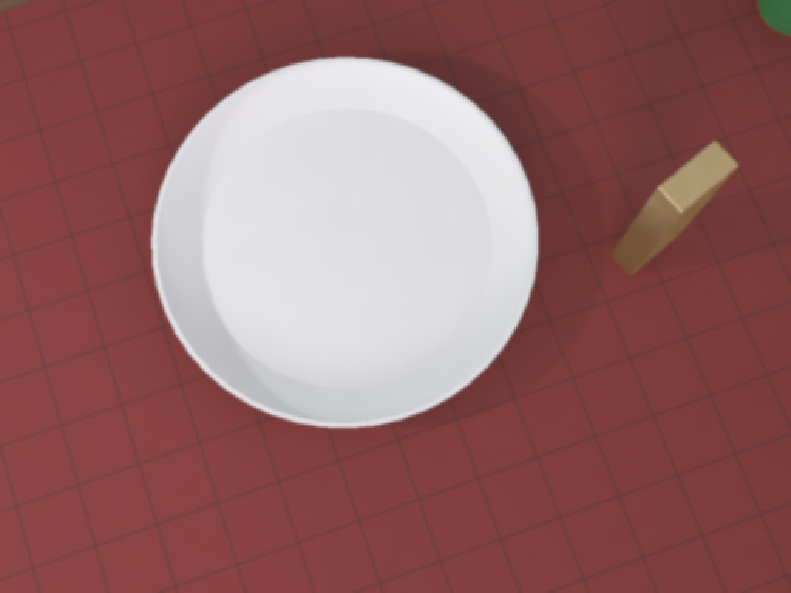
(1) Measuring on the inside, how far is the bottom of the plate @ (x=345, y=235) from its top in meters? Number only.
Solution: 0.02
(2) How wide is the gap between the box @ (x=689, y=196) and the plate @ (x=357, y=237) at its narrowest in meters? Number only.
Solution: 0.06
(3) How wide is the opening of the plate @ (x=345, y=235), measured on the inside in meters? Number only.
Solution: 0.27
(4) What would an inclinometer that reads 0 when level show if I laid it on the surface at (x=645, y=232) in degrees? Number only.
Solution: 90
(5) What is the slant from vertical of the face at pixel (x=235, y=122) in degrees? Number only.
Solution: 56
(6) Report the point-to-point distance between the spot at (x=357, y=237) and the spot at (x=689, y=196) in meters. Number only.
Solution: 0.25
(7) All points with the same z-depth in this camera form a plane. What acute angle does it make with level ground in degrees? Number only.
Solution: 14
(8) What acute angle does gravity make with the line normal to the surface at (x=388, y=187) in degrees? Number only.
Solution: 0
